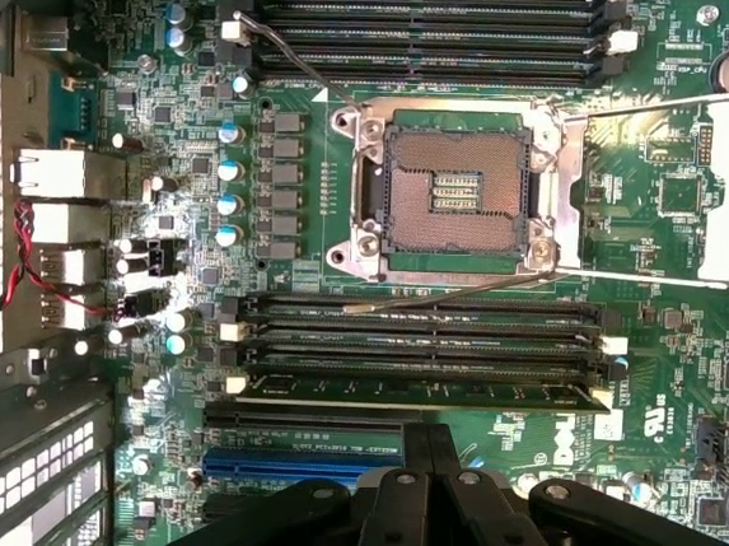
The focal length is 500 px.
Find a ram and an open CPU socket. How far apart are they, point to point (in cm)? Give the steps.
Ram: at (414, 391), depth ≈ 19.3 cm
Open CPU socket: at (454, 190), depth ≈ 20.8 cm
Offset across the image ≈ 8.1 cm
Depth offset = 20.8 - 19.3 = 1.5 cm
Straight-line distance = √(offset across the image² + depth offset²) = √(8.1² + 1.5²) = 8.2 cm
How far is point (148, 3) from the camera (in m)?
0.21
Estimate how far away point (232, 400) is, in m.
0.21
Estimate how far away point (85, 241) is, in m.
0.20
